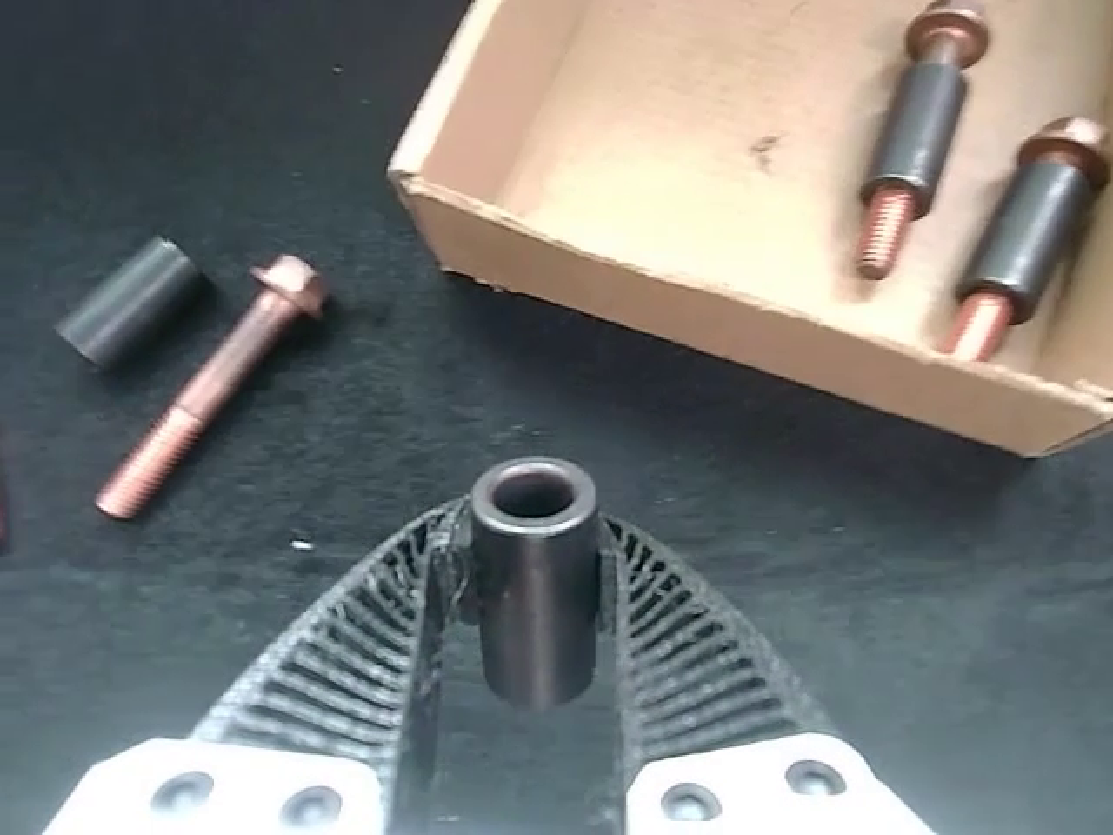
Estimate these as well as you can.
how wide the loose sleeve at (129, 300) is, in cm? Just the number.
1.6
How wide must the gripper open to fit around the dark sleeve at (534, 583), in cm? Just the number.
1.8
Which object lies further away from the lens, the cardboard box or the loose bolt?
loose bolt
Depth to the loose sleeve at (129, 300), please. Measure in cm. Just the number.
19.2
